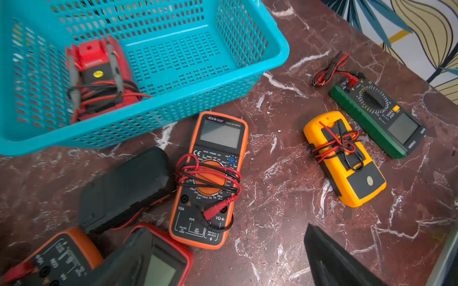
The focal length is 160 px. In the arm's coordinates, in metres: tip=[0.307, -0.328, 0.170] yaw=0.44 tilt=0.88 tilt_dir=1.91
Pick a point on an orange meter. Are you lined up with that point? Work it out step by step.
Orange meter: at (210, 182)
Where the gripper would land if lowered vertically: (218, 223)
Offset right in the image ≈ -0.011 m
Offset up in the image ≈ 0.046 m
Image right, in the arm's axes = (cos(yaw), sin(yaw)) = (cos(0.44), sin(0.44)) = (0.905, 0.426)
Image up, in the arm's axes = (-sin(yaw), cos(yaw)) = (-0.426, 0.905)
Move = offset right · image right + offset up · image up = -0.011 · (0.905, 0.426) + 0.046 · (-0.426, 0.905) = (-0.030, 0.037) m
New position = tip + move = (0.307, -0.328) + (-0.030, 0.037) = (0.277, -0.291) m
Distance to move = √((-0.030)² + 0.037²) = 0.048 m
Lined up (within 0.02 m)? 0.048 ≥ 0.02, so no
